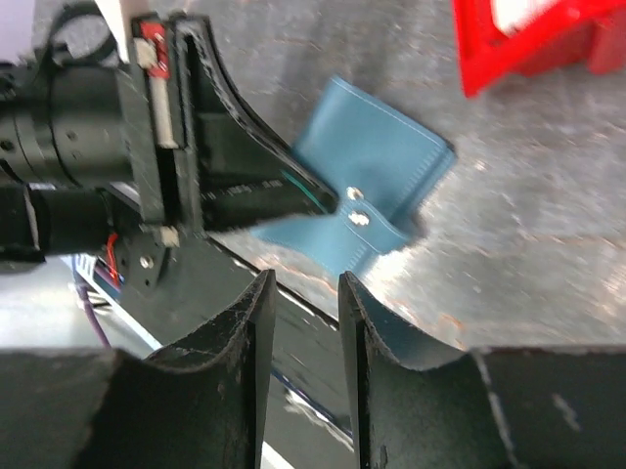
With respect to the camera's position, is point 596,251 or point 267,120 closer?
point 596,251

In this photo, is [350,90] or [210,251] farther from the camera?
[210,251]

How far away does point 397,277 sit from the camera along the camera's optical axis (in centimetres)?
23.2

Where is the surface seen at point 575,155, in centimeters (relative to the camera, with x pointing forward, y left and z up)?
(18.1, -12.6, 3.8)

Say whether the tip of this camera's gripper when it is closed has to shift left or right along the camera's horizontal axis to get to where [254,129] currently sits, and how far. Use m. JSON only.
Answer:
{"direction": "left", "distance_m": 0.025}

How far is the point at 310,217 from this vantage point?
22.5cm

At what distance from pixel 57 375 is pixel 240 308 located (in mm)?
74

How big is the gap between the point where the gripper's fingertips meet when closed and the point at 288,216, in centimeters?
7.7

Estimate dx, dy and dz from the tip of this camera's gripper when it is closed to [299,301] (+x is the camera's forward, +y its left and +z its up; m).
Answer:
(0.122, 0.006, -0.029)

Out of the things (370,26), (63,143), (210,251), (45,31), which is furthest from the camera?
(45,31)

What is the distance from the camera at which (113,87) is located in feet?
0.55

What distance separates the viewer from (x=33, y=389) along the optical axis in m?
0.03

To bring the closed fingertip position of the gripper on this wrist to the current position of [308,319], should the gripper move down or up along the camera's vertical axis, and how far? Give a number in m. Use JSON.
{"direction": "down", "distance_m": 0.040}

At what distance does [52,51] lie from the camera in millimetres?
170

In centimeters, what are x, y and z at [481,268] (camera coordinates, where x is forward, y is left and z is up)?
(20.6, -9.2, -1.7)

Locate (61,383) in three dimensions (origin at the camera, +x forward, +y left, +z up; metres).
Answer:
(0.032, 0.021, -0.013)

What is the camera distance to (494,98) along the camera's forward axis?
198mm

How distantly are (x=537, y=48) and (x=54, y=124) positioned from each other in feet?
0.63

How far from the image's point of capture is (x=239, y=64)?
288 millimetres

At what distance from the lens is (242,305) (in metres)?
0.11

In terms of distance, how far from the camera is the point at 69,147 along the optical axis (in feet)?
0.55

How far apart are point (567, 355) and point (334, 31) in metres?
0.25

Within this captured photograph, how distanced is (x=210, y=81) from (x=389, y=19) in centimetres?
12.3

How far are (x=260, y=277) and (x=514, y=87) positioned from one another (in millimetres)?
161

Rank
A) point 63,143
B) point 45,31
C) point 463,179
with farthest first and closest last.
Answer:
point 45,31 → point 463,179 → point 63,143

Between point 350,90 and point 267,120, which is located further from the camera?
point 267,120

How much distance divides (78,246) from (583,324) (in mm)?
382
